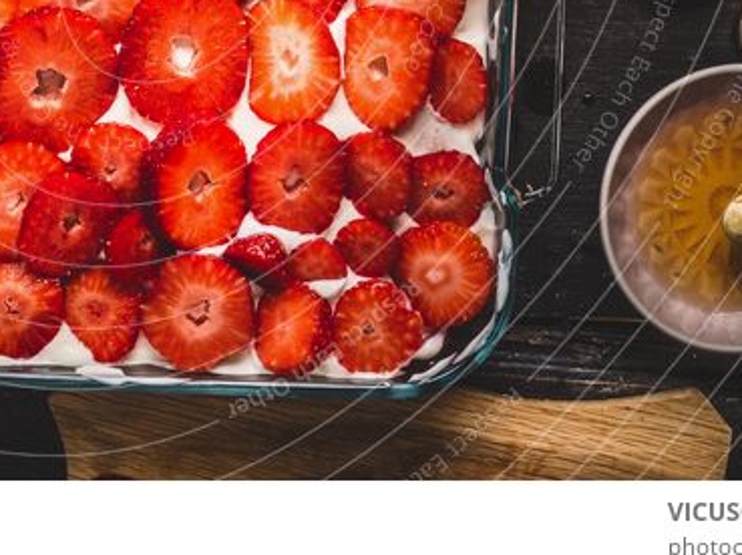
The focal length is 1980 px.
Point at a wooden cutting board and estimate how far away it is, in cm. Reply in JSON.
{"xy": [391, 437], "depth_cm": 61.9}
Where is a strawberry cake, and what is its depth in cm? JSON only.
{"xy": [145, 35], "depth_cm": 60.2}
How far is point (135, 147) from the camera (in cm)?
60.3
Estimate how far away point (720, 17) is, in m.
0.625
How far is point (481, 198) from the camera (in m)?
0.605
